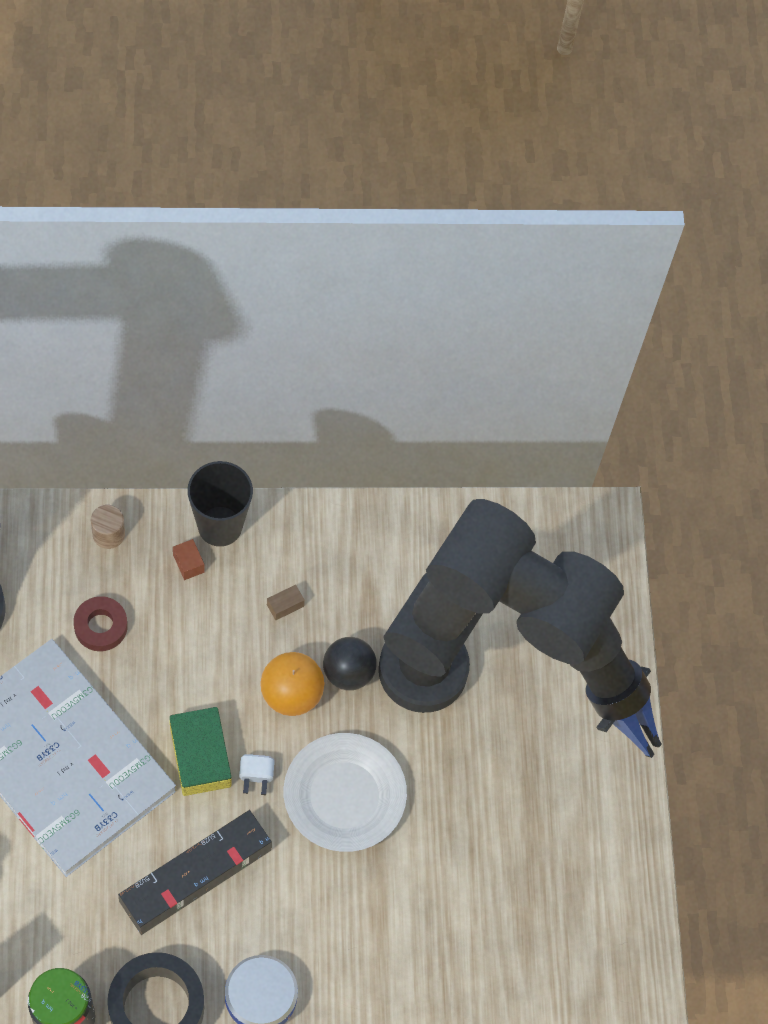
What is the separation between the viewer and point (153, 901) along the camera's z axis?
2682 mm

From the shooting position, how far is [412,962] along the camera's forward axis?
271.2 centimetres

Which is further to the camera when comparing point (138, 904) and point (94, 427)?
point (94, 427)

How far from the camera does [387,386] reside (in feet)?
10.24

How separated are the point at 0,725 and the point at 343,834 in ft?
1.44

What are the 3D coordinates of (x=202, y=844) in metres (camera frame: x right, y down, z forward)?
(-0.216, 0.396, 2.714)

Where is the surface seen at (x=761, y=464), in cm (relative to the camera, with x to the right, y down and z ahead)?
(63.5, -8.0, 383.3)

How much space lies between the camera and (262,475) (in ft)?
11.05

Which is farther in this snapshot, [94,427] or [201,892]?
[94,427]

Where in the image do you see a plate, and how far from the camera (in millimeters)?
[345,792], 2789 millimeters

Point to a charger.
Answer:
(256, 771)

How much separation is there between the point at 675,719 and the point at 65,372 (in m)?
1.19

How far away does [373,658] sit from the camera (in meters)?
2.81

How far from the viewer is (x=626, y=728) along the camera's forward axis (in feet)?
8.56

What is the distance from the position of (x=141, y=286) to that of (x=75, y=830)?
67.8 centimetres

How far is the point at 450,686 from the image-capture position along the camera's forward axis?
2822 millimetres

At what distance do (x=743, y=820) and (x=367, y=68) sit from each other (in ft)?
4.97

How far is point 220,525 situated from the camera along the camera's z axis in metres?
2.83
